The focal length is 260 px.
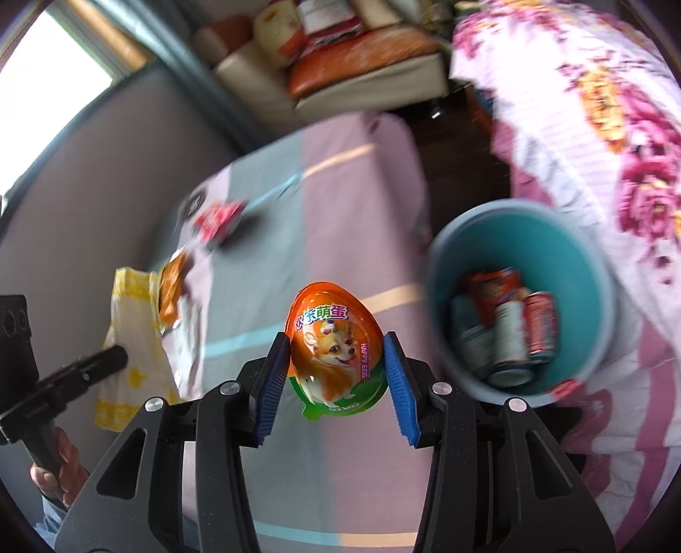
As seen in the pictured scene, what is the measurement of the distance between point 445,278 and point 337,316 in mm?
249

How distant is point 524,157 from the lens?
0.368 metres

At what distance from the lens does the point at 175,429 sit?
0.059m

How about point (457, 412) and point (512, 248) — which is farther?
point (512, 248)

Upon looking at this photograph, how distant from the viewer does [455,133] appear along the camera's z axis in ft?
3.103

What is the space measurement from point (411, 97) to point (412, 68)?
0.141 meters

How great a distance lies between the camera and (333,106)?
3.019 feet

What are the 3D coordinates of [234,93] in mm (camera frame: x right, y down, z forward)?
(-409, -729, 810)

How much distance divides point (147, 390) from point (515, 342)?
15.41 inches

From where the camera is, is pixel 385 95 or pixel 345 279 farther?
pixel 385 95

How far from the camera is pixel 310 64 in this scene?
88.6cm

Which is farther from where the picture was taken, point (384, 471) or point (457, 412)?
point (384, 471)

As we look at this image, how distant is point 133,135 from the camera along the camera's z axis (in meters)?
0.561

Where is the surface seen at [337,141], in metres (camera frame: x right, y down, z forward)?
(0.003, -0.196, 0.349)

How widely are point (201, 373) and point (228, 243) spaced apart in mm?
181

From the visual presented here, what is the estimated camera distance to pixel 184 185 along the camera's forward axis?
2.572 feet

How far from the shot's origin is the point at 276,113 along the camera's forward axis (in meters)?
0.932

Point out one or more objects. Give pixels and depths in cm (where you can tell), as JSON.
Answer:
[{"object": "orange egg pack", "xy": [334, 349], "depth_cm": 10.6}, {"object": "teal bin", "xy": [591, 272]}]
